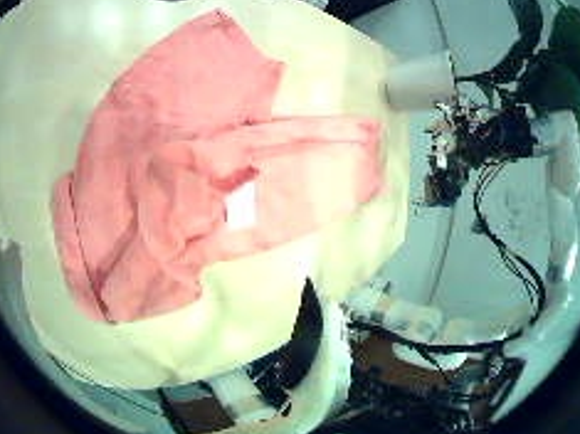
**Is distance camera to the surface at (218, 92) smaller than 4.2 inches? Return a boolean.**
false

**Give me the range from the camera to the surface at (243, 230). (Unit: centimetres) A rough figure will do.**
26 centimetres

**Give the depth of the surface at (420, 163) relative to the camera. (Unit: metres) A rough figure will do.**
0.95 metres

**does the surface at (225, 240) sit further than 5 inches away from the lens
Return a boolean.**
true

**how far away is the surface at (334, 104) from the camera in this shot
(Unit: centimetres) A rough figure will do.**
32 centimetres

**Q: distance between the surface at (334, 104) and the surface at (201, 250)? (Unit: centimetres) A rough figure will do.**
34 centimetres

